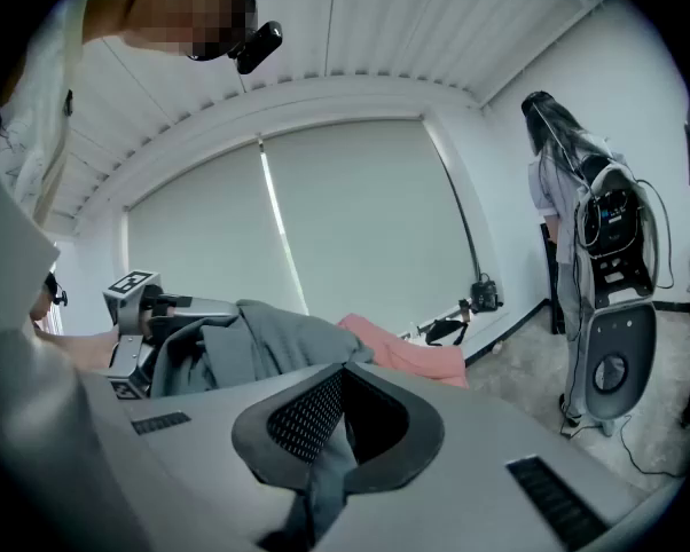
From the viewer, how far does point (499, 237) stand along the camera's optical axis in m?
1.26

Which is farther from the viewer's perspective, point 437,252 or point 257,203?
point 437,252

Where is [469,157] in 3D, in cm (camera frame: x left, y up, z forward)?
(-118.7, 113.8, 124.4)

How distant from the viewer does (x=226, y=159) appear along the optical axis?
117.6 centimetres

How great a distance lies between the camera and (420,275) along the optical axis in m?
1.42

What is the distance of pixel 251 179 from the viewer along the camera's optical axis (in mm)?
1212

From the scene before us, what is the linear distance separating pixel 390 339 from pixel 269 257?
3.341ft

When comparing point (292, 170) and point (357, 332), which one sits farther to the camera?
point (292, 170)

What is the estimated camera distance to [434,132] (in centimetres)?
135.0

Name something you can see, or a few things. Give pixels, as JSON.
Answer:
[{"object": "person", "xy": [559, 191]}, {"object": "cloth", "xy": [323, 470]}]

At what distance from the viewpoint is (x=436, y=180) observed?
56.70 inches

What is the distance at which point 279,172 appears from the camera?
4.040ft

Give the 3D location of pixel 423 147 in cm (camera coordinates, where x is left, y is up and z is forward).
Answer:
(-79.2, 130.9, 142.0)

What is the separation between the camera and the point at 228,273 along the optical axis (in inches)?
46.86

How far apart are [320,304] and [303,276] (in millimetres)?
243

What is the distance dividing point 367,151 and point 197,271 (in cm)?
176.2

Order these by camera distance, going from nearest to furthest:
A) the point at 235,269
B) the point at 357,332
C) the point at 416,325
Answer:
the point at 357,332, the point at 235,269, the point at 416,325

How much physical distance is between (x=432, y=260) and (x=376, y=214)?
2.112ft
